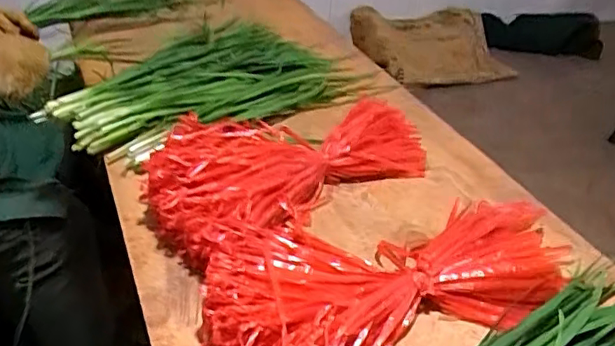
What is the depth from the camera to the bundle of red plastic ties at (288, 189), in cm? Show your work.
Opposite edges: (149, 220), (400, 111)
True size parallel to the image plane ≈ 31.5 cm
Apparent size = √((400 − 149)² + (220 − 111)²) = 274 px
Focal length ≈ 560 px
Depth = focal length × true size / apparent size = 560 × 31.5 / 274 = 64.4 cm
